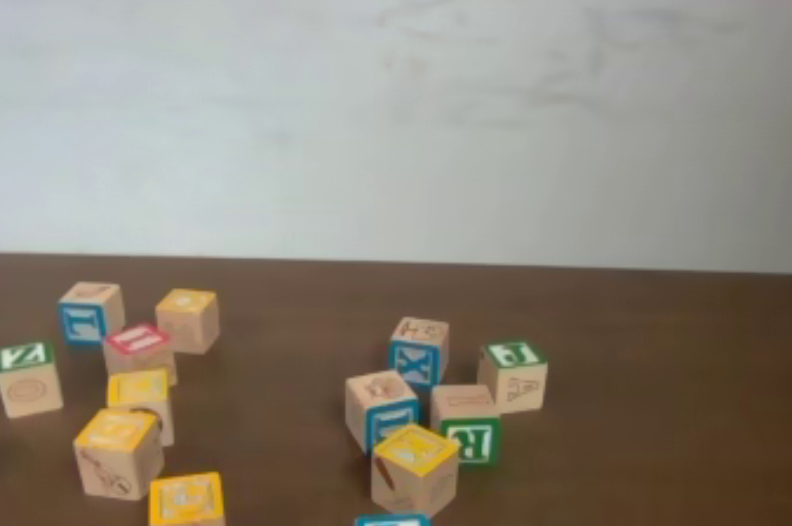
Check whether the width of the cube at pixel [121, 456] is under 70mm. True or false? true
Tell me the distance between the camera and the cube at pixel [121, 456]. (Unit: mm) 364
